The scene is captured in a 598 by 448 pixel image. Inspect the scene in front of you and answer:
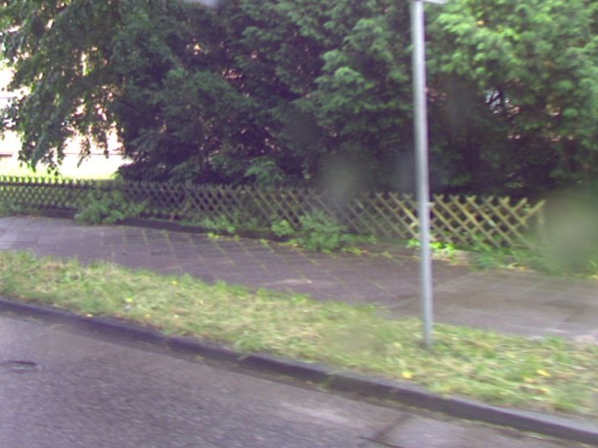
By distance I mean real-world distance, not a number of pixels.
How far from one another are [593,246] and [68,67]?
1058 cm

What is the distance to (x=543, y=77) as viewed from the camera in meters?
8.92

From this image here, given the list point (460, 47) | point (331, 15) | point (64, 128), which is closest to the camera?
point (460, 47)

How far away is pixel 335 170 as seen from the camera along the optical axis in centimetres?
1196

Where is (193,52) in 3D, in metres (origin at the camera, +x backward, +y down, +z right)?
(-14.49, -3.16, -1.99)

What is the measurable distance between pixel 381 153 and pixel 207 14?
14.7 ft

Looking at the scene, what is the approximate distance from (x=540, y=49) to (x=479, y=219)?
190 cm

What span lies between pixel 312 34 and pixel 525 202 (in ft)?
12.6

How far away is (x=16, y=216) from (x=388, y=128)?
6.93 m

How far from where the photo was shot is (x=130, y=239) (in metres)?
10.8

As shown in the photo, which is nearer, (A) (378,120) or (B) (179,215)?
(A) (378,120)

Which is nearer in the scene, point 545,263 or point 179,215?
point 545,263

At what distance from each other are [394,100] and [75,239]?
4796 millimetres

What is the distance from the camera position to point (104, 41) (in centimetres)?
1596

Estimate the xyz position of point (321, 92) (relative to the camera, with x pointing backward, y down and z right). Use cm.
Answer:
(-1098, -179, 30)

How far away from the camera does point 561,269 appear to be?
8.62m

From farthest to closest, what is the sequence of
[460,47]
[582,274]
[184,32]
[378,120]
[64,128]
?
[64,128]
[184,32]
[378,120]
[460,47]
[582,274]

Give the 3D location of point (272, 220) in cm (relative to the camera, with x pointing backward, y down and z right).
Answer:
(-1202, -5, -44)

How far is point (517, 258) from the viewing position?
29.6 ft

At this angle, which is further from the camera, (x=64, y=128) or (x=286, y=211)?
(x=64, y=128)

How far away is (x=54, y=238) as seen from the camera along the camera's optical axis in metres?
11.1

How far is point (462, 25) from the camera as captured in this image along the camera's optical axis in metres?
8.74

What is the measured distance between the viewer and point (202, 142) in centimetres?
1308
